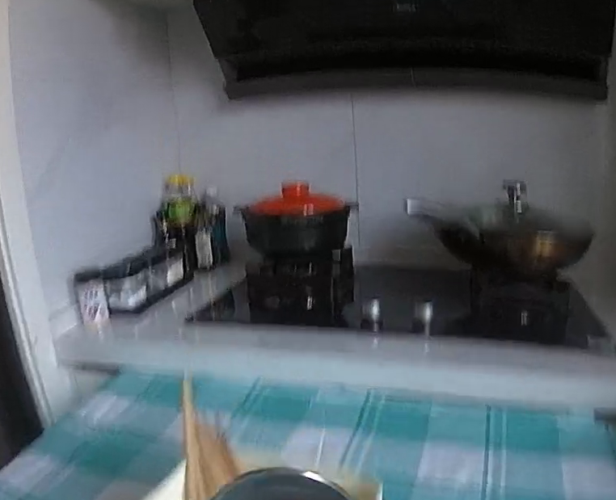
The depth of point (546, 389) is 0.618 meters.
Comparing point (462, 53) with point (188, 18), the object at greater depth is point (188, 18).
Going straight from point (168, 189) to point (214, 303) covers 0.434 meters.
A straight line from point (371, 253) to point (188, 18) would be 0.815 meters long.
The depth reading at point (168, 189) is 1.268 meters.
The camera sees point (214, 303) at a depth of 0.978 meters.
